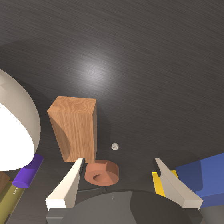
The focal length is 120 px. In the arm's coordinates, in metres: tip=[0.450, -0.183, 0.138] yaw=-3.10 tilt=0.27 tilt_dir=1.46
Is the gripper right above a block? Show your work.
Block: at (75, 127)
Spot straight below the gripper: (118, 130)
Offset right in the picture ~ -0.048 m
Offset up in the picture ~ 0.030 m
Picture right, in the arm's axes = (cos(yaw), sin(yaw)) = (cos(-3.10), sin(-3.10)) = (-0.999, -0.042)
Picture up, in the arm's axes = (-sin(yaw), cos(yaw)) = (0.042, -0.999)
Move = offset right * picture right + offset up * picture up = -0.048 * (-0.999, -0.042) + 0.030 * (0.042, -0.999) = (0.049, -0.028) m
New position = tip + move = (0.450, -0.183) + (0.049, -0.028) = (0.499, -0.211) m
Distance to move = sqrt(0.049**2 + (-0.028)**2) = 0.056 m
Lined up (within 0.02 m)? 0.056 >= 0.02, so no
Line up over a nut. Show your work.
Nut: at (115, 146)
Spot straight below the gripper: (118, 130)
Offset right in the picture ~ -0.005 m
Offset up in the picture ~ -0.037 m
Picture right, in the arm's axes = (cos(yaw), sin(yaw)) = (cos(-3.10), sin(-3.10)) = (-0.999, -0.042)
Picture up, in the arm's axes = (-sin(yaw), cos(yaw)) = (0.042, -0.999)
Move = offset right * picture right + offset up * picture up = -0.005 * (-0.999, -0.042) + (-0.037) * (0.042, -0.999) = (0.003, 0.037) m
New position = tip + move = (0.450, -0.183) + (0.003, 0.037) = (0.453, -0.146) m
Distance to move = sqrt(0.003**2 + 0.037**2) = 0.037 m
Lined up before the move (within 0.02 m)? 0.037 >= 0.02, so no
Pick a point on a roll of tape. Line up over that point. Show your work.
Roll of tape: at (102, 169)
Spot straight below the gripper: (118, 130)
Offset right in the picture ~ -0.024 m
Offset up in the picture ~ -0.078 m
Picture right, in the arm's axes = (cos(yaw), sin(yaw)) = (cos(-3.10), sin(-3.10)) = (-0.999, -0.042)
Picture up, in the arm's axes = (-sin(yaw), cos(yaw)) = (0.042, -0.999)
Move = offset right * picture right + offset up * picture up = -0.024 * (-0.999, -0.042) + (-0.078) * (0.042, -0.999) = (0.021, 0.079) m
New position = tip + move = (0.450, -0.183) + (0.021, 0.079) = (0.471, -0.104) m
Distance to move = sqrt(0.021**2 + 0.079**2) = 0.082 m
Lined up before the move (within 0.02 m)? 0.082 >= 0.02, so no
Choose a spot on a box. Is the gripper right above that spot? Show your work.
Box: at (205, 179)
Spot straight below the gripper: (118, 130)
Offset right in the picture ~ 0.134 m
Offset up in the picture ~ -0.069 m
Picture right, in the arm's axes = (cos(yaw), sin(yaw)) = (cos(-3.10), sin(-3.10)) = (-0.999, -0.042)
Picture up, in the arm's axes = (-sin(yaw), cos(yaw)) = (0.042, -0.999)
Move = offset right * picture right + offset up * picture up = 0.134 * (-0.999, -0.042) + (-0.069) * (0.042, -0.999) = (-0.137, 0.063) m
New position = tip + move = (0.450, -0.183) + (-0.137, 0.063) = (0.313, -0.120) m
Distance to move = sqrt((-0.137)**2 + 0.063**2) = 0.151 m
Lined up (within 0.02 m)? 0.151 >= 0.02, so no
